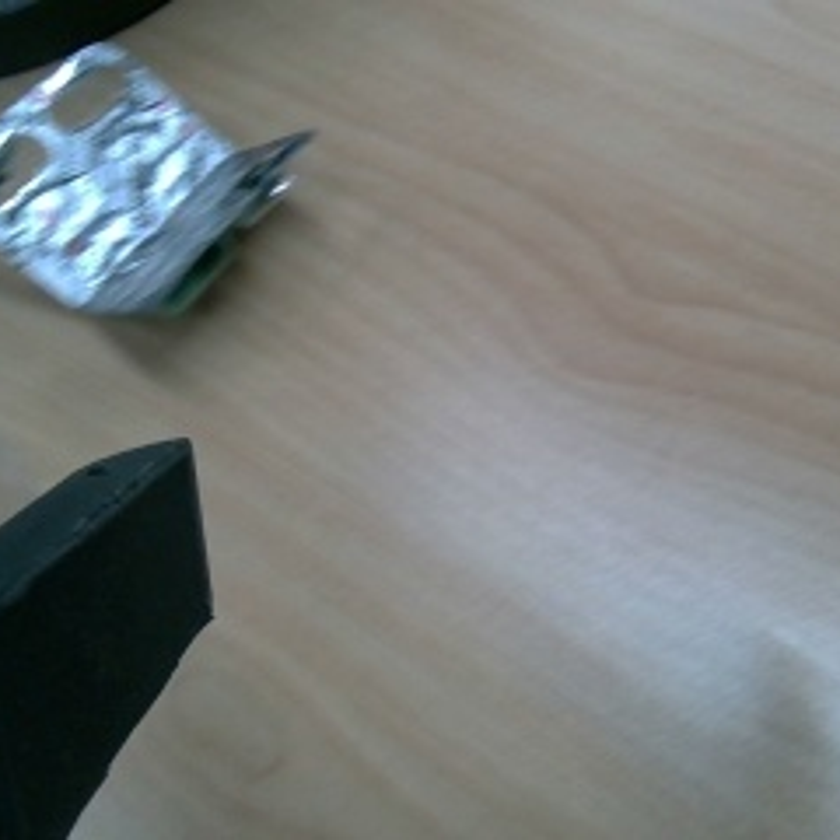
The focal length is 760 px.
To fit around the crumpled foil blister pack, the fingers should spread 6.1 centimetres.
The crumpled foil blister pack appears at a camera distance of 18.6 centimetres.
